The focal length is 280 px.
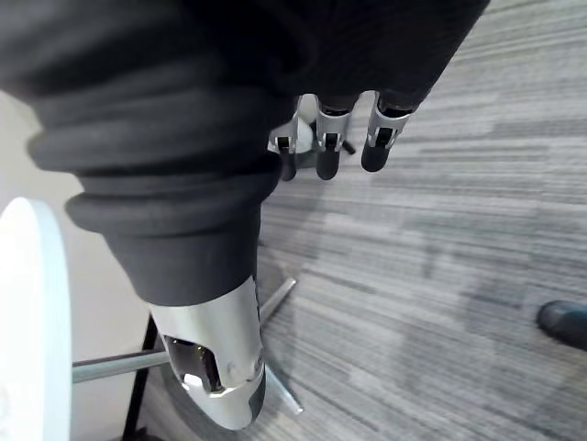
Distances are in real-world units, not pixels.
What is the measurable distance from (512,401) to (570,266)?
0.255 m

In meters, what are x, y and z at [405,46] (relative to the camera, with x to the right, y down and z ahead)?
(0.028, -0.043, 0.065)

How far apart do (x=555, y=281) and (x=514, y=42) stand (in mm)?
506

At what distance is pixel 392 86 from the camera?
0.276 ft

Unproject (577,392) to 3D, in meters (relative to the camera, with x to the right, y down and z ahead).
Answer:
(0.470, 0.264, 0.430)

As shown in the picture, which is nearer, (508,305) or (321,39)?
(321,39)

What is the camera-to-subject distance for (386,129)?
141mm

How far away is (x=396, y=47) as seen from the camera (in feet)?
0.212

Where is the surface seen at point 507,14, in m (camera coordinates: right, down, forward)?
(0.490, -0.481, 0.602)

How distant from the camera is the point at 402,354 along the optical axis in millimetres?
598

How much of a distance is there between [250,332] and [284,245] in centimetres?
76.4

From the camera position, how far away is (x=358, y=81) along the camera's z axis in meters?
0.076

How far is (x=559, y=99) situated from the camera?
1.719ft

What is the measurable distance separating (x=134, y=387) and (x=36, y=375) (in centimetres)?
106.5

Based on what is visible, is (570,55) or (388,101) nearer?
(388,101)

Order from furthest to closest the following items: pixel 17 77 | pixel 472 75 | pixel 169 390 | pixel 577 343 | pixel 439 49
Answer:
pixel 169 390, pixel 472 75, pixel 577 343, pixel 439 49, pixel 17 77

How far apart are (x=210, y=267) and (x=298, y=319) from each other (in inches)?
29.20

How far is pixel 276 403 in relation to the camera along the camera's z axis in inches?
29.73

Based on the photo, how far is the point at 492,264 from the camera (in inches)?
21.17

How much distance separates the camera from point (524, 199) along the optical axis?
52.9 cm

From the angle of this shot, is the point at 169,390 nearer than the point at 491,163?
No

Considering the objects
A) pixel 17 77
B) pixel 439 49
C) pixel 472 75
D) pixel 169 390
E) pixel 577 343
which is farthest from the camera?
pixel 169 390

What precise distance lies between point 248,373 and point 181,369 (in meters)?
0.021
